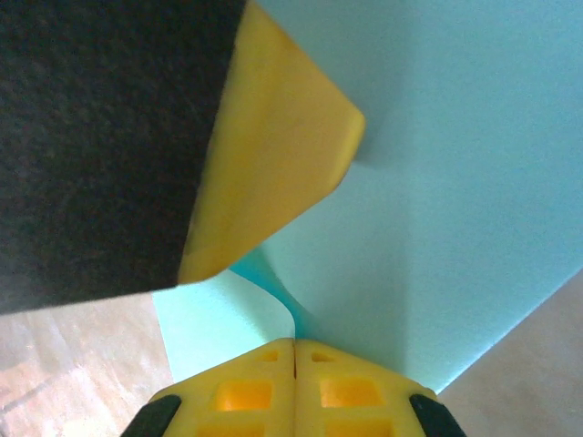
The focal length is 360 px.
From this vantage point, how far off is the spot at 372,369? Looks like 2.9 inches.
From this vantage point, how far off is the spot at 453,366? Looks like 2.9 inches.
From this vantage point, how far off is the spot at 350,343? Looks like 3.4 inches.
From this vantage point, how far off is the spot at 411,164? Looks like 2.9 inches.
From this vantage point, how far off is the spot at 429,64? Looks like 2.7 inches.
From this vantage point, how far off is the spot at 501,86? Looks like 2.5 inches.
